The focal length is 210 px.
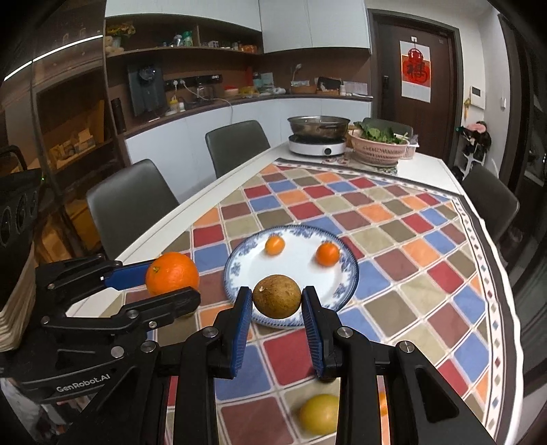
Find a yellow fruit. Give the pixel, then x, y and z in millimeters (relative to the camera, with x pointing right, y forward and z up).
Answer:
(319, 413), at (39, 141, -165)

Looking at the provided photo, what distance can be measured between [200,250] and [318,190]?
1.143 ft

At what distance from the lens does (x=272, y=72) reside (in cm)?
179.7

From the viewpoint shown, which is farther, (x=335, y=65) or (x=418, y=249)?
(x=335, y=65)

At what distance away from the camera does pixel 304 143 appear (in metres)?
0.762

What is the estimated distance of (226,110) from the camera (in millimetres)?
1226

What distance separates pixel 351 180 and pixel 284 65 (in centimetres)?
197.7

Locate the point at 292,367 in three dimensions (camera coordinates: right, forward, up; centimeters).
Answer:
(2.0, 22.0, -15.9)

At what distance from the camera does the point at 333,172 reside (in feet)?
2.171

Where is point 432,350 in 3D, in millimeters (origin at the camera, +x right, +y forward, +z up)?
(215, 199, -158)

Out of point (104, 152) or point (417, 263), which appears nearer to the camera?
point (417, 263)

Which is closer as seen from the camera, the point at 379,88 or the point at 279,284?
the point at 279,284

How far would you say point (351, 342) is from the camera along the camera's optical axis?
0.228 ft

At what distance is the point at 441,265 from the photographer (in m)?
0.312

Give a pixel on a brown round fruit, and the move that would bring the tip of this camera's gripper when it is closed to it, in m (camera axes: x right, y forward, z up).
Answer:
[277, 296], offset (-0.001, -0.023, 0.005)

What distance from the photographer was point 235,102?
1272 millimetres

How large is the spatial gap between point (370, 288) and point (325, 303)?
8.1cm

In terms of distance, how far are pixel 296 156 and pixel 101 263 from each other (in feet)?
2.633

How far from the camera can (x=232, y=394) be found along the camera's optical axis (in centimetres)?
19.4

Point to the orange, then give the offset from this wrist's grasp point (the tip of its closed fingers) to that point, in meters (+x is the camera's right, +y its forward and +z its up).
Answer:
(172, 273), offset (-0.068, -0.007, 0.013)
